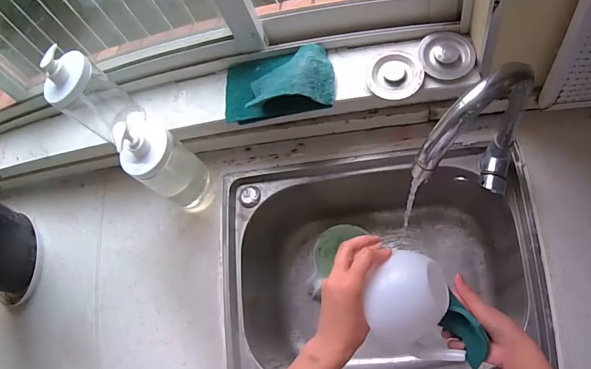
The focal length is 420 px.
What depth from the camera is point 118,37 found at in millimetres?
835

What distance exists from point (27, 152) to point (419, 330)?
2.658 ft

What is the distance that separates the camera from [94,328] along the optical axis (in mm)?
699

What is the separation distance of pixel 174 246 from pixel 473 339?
50.4 centimetres

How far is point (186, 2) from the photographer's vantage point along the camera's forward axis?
799 mm

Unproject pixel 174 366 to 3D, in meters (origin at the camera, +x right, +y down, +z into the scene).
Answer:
(-0.211, 0.298, 0.638)

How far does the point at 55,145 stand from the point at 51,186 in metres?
0.144

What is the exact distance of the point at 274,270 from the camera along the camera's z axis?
0.851 meters

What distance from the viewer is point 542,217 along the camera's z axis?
1.853ft

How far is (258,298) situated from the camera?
830 millimetres

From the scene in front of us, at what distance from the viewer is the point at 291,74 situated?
1.868 feet

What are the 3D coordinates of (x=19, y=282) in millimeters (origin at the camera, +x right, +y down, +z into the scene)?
(-591, 202, 733)

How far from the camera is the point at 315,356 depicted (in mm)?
435

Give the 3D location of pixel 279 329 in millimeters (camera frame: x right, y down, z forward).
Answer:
(-38, 277, 783)

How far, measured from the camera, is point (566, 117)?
0.590 m
